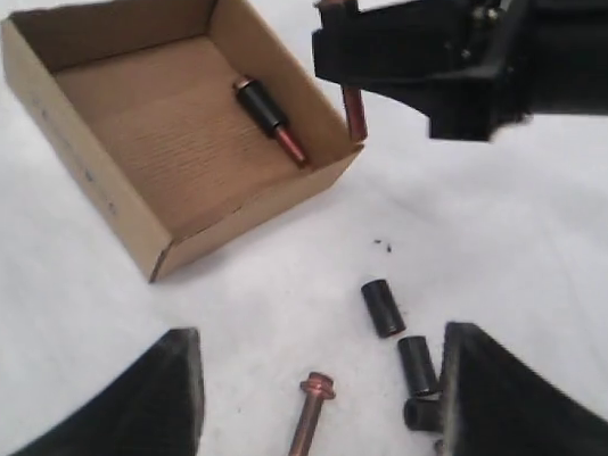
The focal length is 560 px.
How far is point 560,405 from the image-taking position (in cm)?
8.3

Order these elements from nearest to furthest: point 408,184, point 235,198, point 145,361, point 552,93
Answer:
point 145,361, point 552,93, point 235,198, point 408,184

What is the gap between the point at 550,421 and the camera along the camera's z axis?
79 millimetres

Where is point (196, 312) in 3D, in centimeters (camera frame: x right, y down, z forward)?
(-5.9, 4.6, 31.2)

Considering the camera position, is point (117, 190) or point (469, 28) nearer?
point (469, 28)

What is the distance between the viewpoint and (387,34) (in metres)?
0.252

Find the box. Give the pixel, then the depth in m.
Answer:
(77, 146), 0.290 m

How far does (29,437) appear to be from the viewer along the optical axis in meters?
0.256

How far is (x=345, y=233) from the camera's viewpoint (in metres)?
0.377

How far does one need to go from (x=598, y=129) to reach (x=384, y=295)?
0.355 metres

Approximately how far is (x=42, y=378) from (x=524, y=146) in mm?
420

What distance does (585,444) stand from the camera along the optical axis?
73 millimetres

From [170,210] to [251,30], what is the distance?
13.8cm

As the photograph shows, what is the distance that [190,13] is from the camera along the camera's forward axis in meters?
0.379

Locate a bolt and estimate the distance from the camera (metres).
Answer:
[302,441], 0.294 metres

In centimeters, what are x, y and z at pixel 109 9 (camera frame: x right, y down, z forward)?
(-11.5, -12.9, 33.4)

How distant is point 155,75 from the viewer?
375mm

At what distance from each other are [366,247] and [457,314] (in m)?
0.077

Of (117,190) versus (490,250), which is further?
(490,250)
